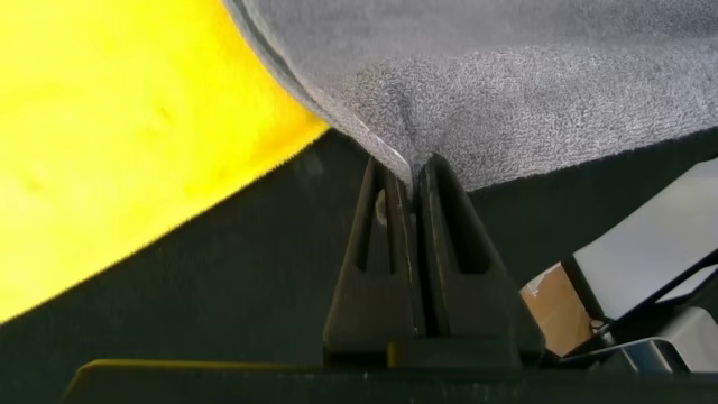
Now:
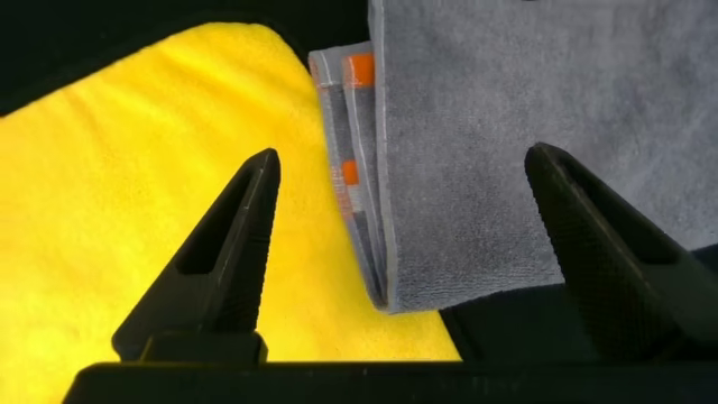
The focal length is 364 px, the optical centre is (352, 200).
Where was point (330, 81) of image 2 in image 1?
out of view
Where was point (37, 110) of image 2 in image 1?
out of view
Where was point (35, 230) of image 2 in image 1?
out of view
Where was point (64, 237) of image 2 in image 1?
out of view
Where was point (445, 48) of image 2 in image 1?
out of view
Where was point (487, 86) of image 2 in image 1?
out of view
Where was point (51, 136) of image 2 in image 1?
out of view
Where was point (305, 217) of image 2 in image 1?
out of view
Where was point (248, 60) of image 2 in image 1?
out of view
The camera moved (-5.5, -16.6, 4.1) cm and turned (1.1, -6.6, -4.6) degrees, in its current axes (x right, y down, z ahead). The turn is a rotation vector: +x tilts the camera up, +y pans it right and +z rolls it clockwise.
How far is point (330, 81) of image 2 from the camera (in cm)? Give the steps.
In image 1: out of view, so can't triangulate
Estimated depth ≈ 19.6 cm
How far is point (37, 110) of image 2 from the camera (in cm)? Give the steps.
In image 1: out of view, so can't triangulate
Estimated depth ≈ 18.9 cm
